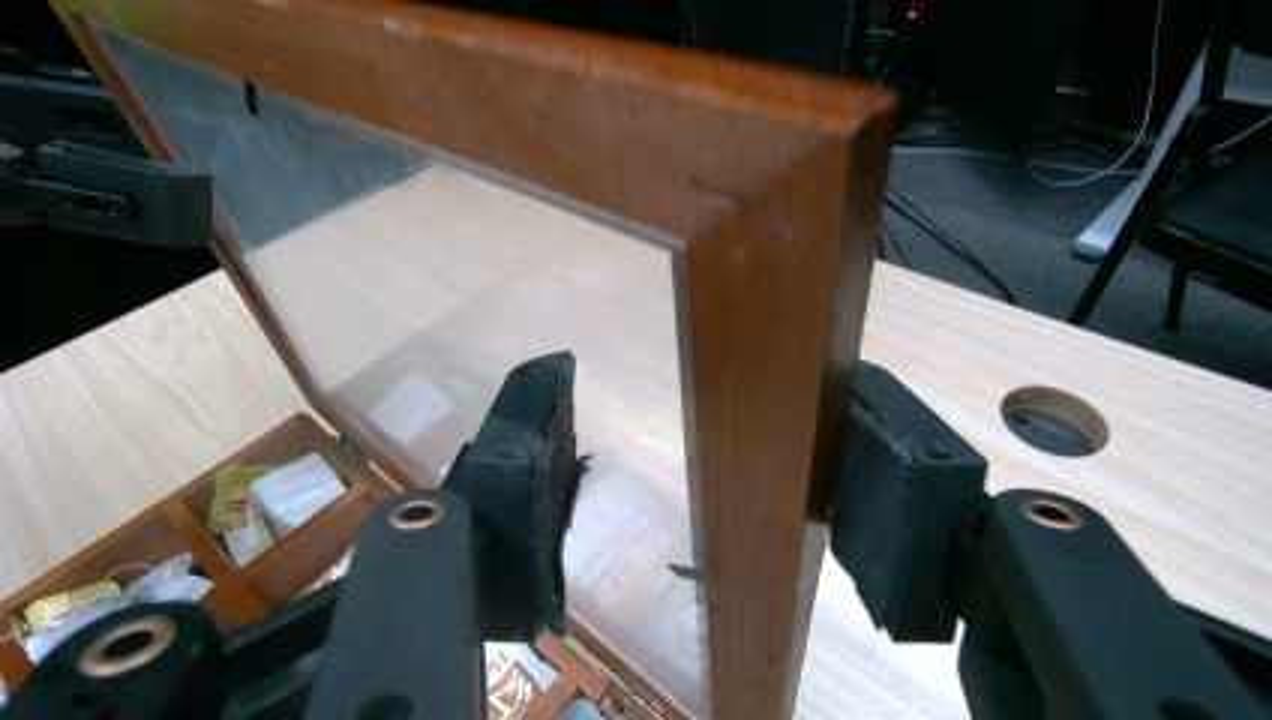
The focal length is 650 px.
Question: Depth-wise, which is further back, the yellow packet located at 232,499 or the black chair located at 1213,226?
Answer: The black chair

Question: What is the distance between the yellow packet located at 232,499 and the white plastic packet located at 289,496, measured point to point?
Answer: 3.4 centimeters

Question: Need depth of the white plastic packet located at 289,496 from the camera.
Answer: 28.2 centimeters

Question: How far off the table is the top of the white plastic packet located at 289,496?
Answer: 4.9 centimeters

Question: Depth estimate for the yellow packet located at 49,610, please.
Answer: 24.9 centimeters

